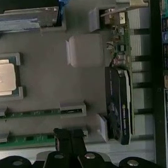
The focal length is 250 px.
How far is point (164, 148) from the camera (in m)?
0.358
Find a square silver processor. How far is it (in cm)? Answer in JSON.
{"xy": [0, 78], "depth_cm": 34.1}
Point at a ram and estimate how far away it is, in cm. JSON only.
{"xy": [33, 113], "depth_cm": 34.2}
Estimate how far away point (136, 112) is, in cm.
37.1
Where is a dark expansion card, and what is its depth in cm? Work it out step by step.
Position in the image: (119, 102)
Endpoints: (116, 12), (121, 143)
Size in pixels = √((121 − 116)² + (143 − 12)²) = 131 px
Real size ≈ 15.5 cm
Depth = focal length × real size / size in pixels = 250 × 15.5 / 131 = 29.6 cm
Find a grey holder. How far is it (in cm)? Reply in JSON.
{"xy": [47, 79], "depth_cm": 35.7}
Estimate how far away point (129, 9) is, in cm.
25.5
